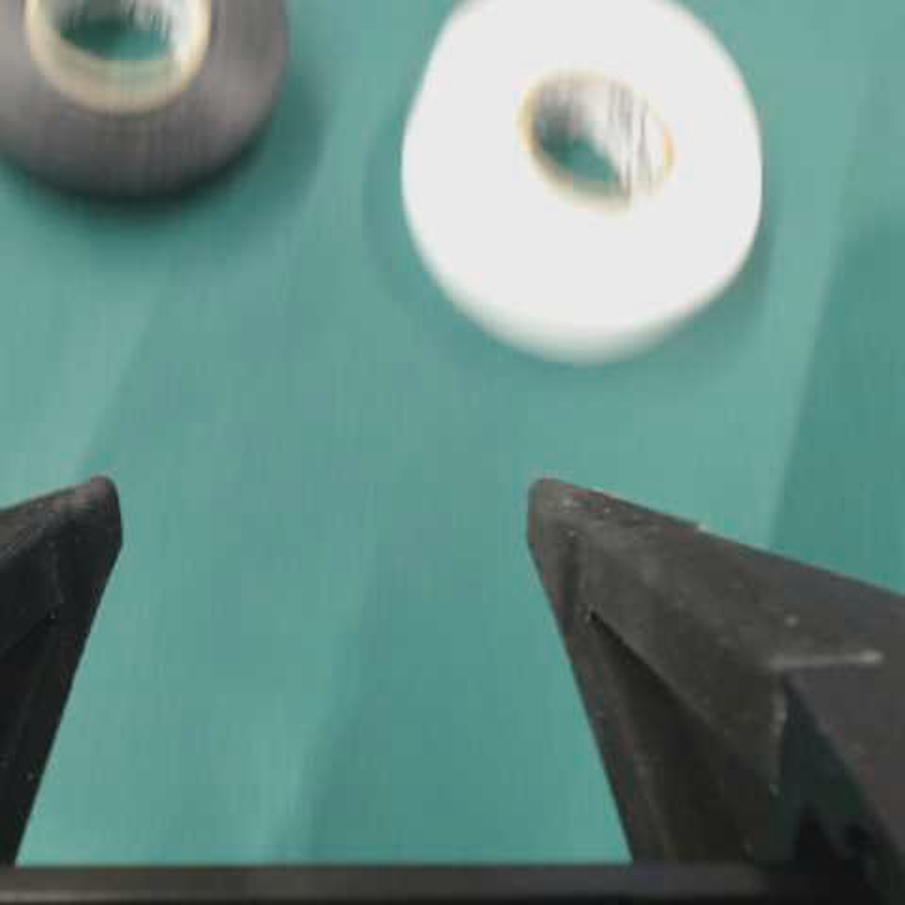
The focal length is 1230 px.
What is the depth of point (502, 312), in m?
0.257
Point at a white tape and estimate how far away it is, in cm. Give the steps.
Location: (577, 274)
Edge pixels: (404, 181), (760, 181)
Apparent size = 760 - 404 = 356 px
Real size ≈ 7.7 cm
Depth = focal length · real size / apparent size = 1230 · 7.7 / 356 = 26.6 cm
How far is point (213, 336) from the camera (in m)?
0.252
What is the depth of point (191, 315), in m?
0.253
